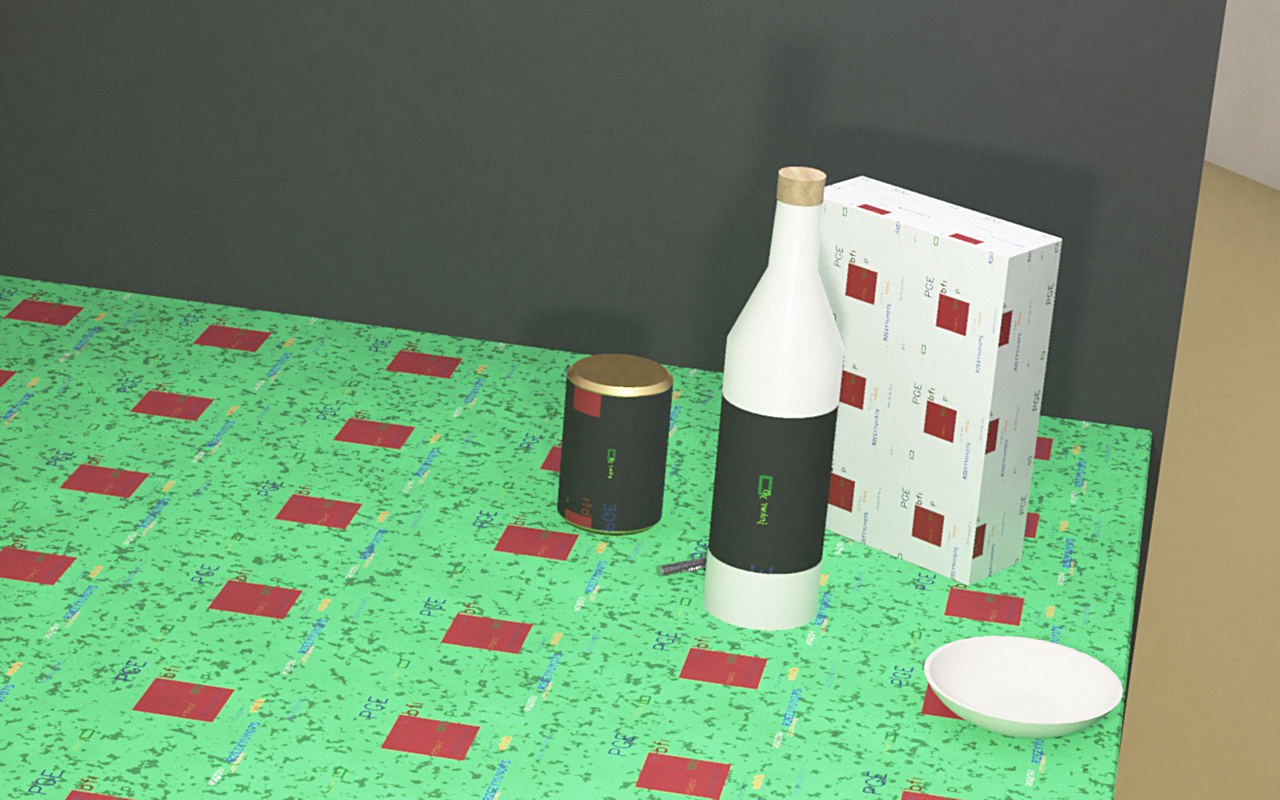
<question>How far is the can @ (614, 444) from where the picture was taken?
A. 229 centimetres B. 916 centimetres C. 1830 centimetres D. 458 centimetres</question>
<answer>A</answer>
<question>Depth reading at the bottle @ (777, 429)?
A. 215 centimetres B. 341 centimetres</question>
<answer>A</answer>
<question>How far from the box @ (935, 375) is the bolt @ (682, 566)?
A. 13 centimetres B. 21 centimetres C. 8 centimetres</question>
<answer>B</answer>
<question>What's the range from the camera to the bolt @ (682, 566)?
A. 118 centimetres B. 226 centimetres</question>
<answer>B</answer>
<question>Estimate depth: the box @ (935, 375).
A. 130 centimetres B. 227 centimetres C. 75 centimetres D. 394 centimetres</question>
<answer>B</answer>
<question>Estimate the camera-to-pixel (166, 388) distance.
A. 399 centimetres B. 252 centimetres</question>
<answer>B</answer>
